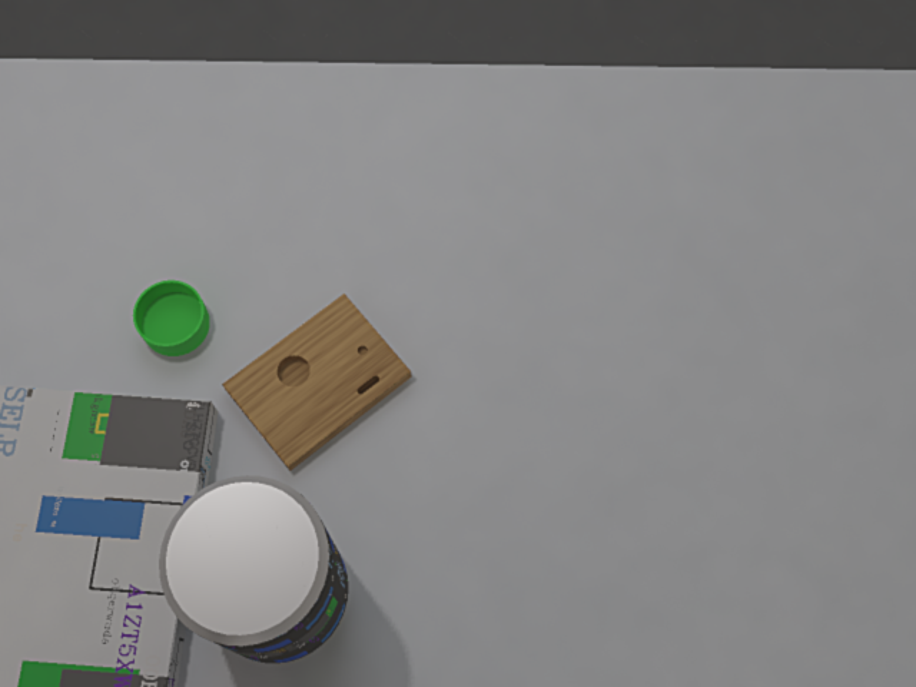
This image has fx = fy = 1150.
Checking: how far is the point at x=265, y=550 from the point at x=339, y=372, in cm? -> Approximately 15 centimetres.
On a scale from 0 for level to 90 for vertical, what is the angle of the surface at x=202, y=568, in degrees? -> Approximately 0 degrees.
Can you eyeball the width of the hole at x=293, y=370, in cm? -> Approximately 2 centimetres.
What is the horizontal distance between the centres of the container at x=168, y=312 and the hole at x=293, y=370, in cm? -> Approximately 8 centimetres.
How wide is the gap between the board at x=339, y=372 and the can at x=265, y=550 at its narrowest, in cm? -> Approximately 3 centimetres.
